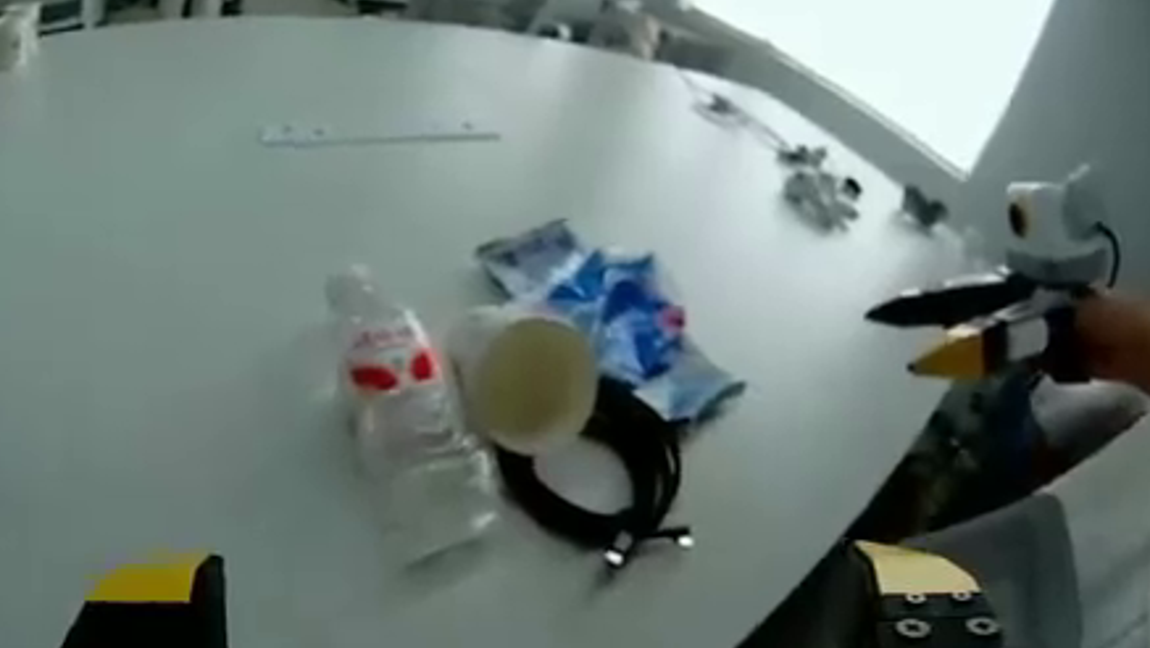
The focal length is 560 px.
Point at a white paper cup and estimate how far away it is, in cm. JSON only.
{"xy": [525, 364], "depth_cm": 27.2}
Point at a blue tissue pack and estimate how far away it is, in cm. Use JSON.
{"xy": [601, 291], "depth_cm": 38.9}
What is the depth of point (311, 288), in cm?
37.4
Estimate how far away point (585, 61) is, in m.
1.20
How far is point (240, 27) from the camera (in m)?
0.81
